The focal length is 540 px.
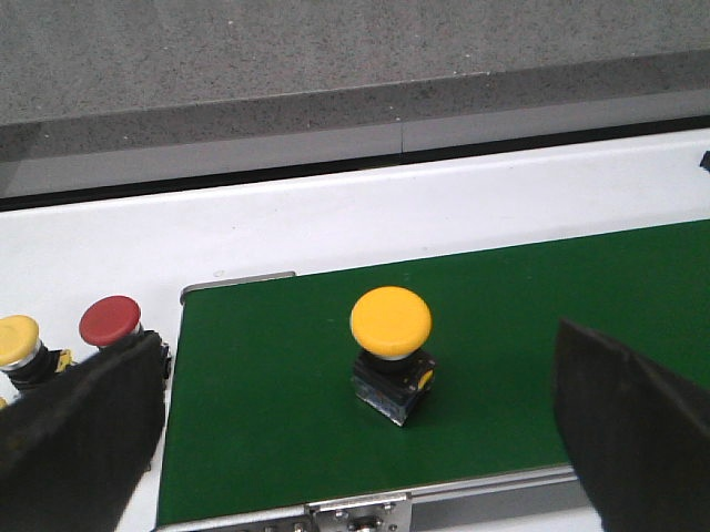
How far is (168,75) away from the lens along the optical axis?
20.07 inches

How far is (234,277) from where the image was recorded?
1.522 ft

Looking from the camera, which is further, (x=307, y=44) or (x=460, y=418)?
(x=307, y=44)

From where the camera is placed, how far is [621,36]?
0.501 metres

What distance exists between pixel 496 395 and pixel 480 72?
0.294 metres

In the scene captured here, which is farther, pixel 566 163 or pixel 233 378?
pixel 566 163

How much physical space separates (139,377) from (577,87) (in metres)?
0.503

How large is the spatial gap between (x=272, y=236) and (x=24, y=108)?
0.810ft

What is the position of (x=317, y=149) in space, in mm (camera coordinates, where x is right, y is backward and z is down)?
(-38, -535, -91)

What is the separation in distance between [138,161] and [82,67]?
0.357ft

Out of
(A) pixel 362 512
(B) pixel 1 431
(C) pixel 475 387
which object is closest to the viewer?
(B) pixel 1 431

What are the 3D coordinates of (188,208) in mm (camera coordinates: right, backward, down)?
(-162, -526, -31)

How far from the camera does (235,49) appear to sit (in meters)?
0.537

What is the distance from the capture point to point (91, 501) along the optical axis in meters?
0.075

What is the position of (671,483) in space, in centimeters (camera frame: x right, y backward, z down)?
(4.0, -7.0, 3.1)

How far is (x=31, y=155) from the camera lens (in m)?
0.504

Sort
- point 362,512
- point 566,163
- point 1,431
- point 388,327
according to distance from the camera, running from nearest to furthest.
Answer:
point 1,431 < point 388,327 < point 362,512 < point 566,163

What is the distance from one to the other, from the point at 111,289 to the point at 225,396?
0.671ft

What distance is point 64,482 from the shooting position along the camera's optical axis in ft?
0.228

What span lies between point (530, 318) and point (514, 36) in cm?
30.6

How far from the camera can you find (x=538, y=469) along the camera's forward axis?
0.898 ft

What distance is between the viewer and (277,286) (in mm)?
366

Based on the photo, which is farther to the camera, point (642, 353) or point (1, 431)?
point (642, 353)
